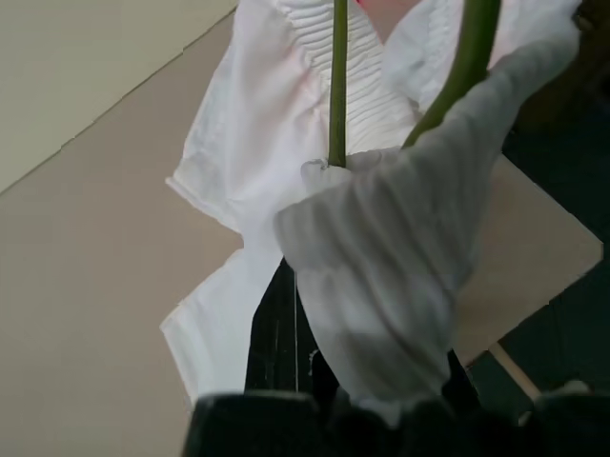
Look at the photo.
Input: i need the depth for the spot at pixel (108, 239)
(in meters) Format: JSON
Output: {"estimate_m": 0.357}
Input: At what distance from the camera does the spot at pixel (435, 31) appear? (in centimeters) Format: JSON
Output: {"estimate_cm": 18.0}
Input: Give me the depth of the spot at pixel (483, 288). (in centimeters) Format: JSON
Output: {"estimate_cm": 26.3}
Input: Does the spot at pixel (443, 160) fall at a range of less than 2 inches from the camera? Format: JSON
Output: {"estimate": false}
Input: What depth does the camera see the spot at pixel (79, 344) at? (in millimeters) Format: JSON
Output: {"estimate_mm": 325}
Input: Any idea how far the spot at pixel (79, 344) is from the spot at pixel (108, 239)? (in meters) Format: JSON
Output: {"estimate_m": 0.096}
